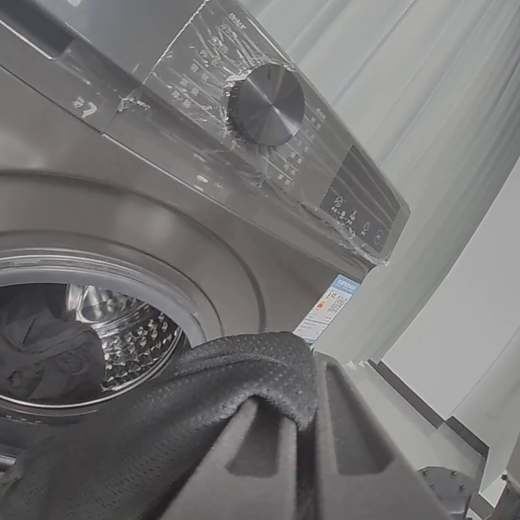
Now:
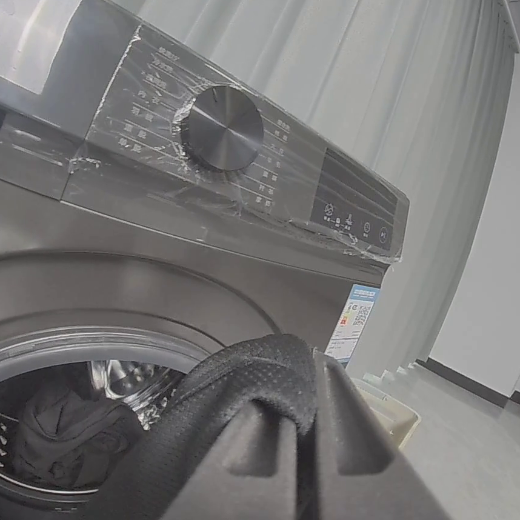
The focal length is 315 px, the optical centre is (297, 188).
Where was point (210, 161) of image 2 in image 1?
[248, 131]
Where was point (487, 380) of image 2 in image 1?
[428, 398]
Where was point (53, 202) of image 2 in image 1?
[95, 134]
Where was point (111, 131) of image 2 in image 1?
[168, 81]
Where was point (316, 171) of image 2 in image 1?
[337, 164]
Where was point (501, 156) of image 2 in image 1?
[504, 191]
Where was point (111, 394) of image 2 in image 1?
[81, 318]
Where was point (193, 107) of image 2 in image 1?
[247, 78]
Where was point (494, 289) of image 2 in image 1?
[460, 314]
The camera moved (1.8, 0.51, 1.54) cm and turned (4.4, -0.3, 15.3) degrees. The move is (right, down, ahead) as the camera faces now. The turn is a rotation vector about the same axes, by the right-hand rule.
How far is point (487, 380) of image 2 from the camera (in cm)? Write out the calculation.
Match in image 1: (428, 398)
Lens distortion: too large to triangulate
Depth by eye ≈ 186.6 cm
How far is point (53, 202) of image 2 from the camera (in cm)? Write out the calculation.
Match in image 1: (95, 134)
Lens distortion: too large to triangulate
Depth by eye ≈ 15.9 cm
